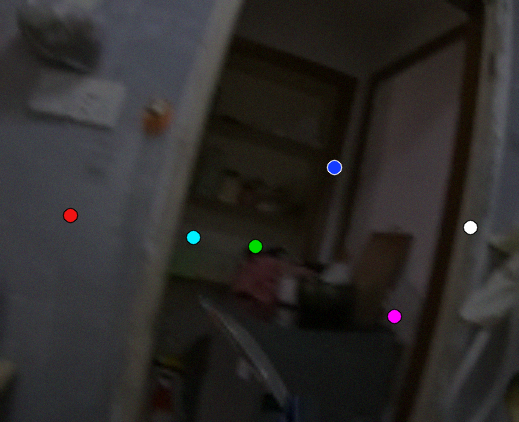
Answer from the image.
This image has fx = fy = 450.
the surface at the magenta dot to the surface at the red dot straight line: 1.0 meters
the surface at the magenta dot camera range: 1.3 meters
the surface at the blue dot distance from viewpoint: 2.3 meters
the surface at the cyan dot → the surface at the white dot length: 1.4 meters
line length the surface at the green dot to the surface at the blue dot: 0.6 meters
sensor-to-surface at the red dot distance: 0.8 meters
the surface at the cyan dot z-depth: 2.2 meters
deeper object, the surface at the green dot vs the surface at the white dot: the surface at the green dot
